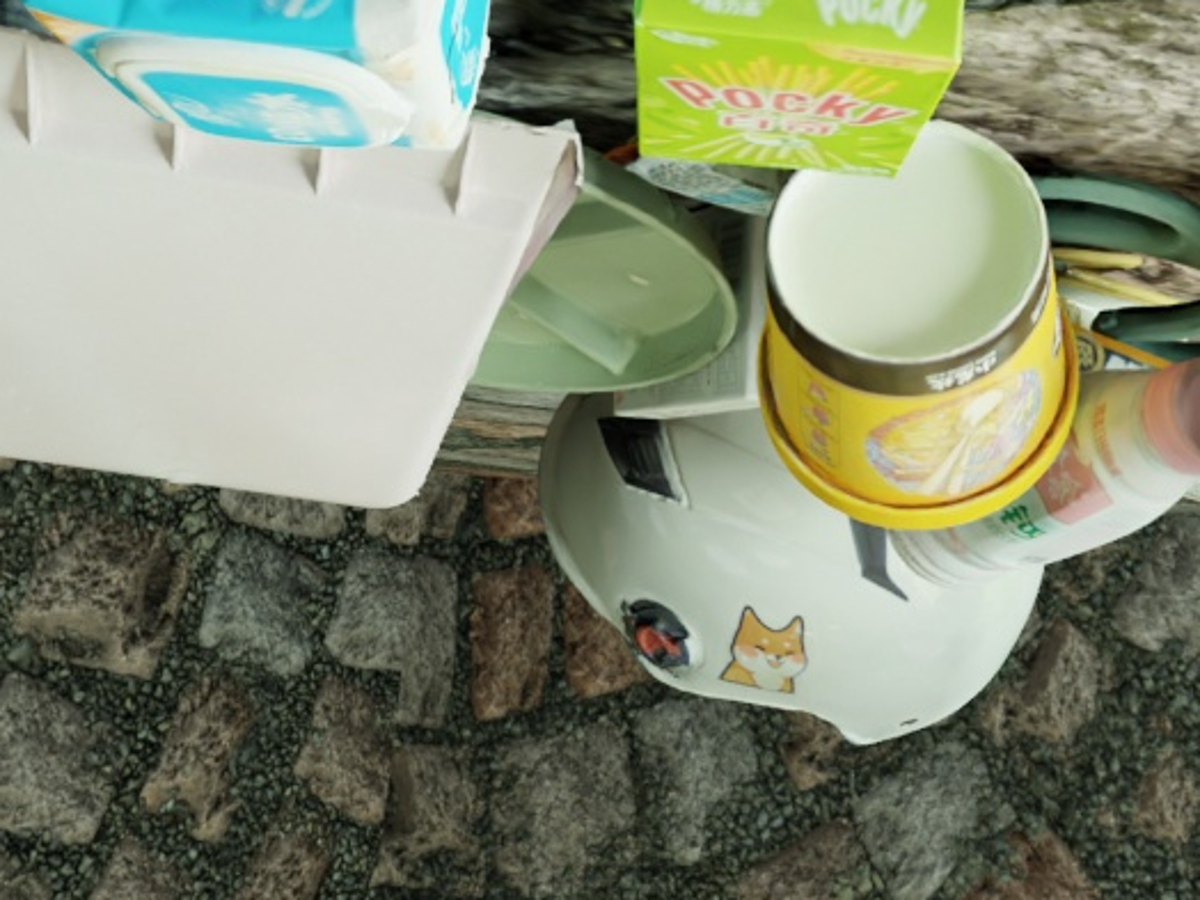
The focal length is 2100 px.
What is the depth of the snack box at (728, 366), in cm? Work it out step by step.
Opposite edges: (718, 224), (718, 415)
Actual span ≈ 8.3 cm
Span in the image = 415 − 224 = 191 px
Distance from the camera = focal length × actual span ÷ span in the image = 2100 × 8.3 ÷ 191 = 91.3 cm
